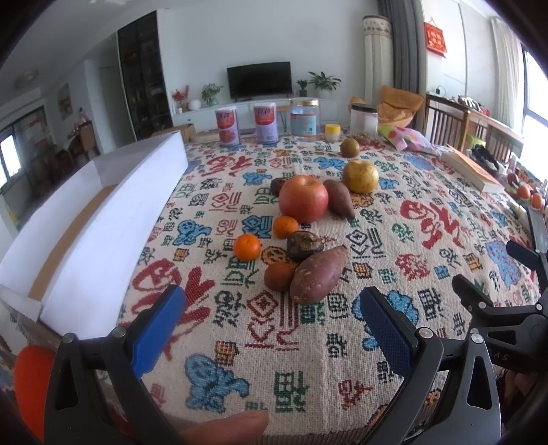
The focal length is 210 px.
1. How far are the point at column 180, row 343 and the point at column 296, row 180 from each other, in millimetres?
234 millimeters.
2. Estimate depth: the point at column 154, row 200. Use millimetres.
318 millimeters.
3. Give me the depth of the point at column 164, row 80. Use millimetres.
2219 millimeters.
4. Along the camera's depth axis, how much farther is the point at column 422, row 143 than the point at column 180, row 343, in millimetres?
310 millimeters.
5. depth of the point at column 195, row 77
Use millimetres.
2335 millimeters.
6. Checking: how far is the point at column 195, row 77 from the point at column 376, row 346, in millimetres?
3347 millimeters.
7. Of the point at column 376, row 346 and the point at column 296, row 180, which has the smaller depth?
The point at column 376, row 346.
